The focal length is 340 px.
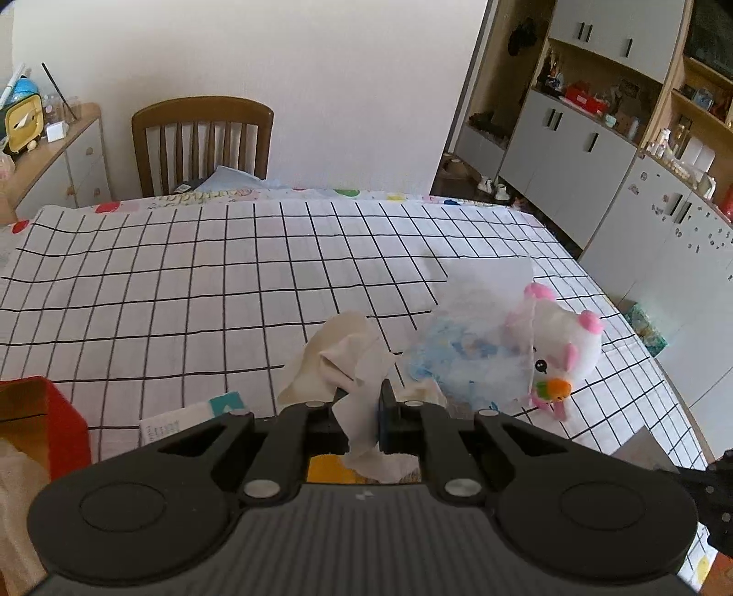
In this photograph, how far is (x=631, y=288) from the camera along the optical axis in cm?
159.3

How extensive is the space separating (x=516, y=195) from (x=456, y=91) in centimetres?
161.6

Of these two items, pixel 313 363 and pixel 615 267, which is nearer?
pixel 313 363

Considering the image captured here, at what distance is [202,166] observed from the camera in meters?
0.971

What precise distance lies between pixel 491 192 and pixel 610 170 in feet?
3.524

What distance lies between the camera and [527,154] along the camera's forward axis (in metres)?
2.183

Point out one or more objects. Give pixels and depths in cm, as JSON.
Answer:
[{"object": "white tissue", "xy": [361, 367], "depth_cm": 12.8}, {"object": "checked worktop", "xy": [183, 284], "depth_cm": 33.6}]

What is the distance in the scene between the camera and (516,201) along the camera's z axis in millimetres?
2453

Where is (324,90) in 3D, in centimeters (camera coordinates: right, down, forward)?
(-12.9, -71.5, 97.9)

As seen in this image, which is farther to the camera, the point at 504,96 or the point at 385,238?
the point at 504,96

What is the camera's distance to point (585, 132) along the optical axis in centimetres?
167.3

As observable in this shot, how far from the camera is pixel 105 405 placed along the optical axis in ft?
0.731

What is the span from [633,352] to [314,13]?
1.178 meters

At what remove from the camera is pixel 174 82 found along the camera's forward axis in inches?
30.20

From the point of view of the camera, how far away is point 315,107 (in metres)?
1.015

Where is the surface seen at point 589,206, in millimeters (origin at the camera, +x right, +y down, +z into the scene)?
(1462, -632, 1794)

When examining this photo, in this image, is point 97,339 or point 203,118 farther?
point 203,118

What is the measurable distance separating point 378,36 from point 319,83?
26.1 centimetres
